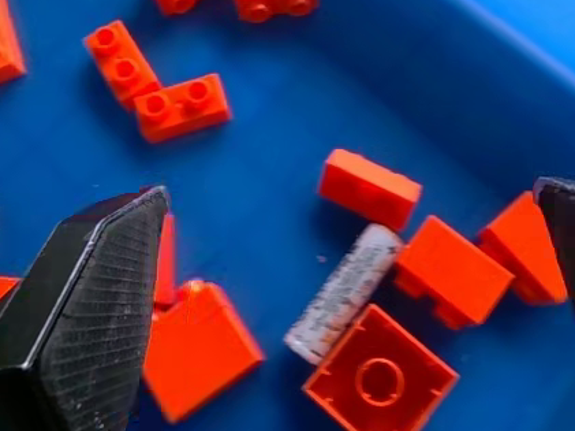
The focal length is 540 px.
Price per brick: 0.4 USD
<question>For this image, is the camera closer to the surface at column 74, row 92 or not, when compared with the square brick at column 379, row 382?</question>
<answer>nope</answer>
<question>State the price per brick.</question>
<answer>0.4 USD</answer>
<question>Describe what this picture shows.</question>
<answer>Several red-orange toy bricks and a pale, speckled stick-like piece lie in a blue container, with dark gripper fingers at the left and right edges.</answer>
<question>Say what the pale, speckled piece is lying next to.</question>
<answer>It is lying next to some red-orange toy bricks.</answer>
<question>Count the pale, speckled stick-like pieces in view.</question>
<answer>There is one pale, speckled stick-like piece.</answer>
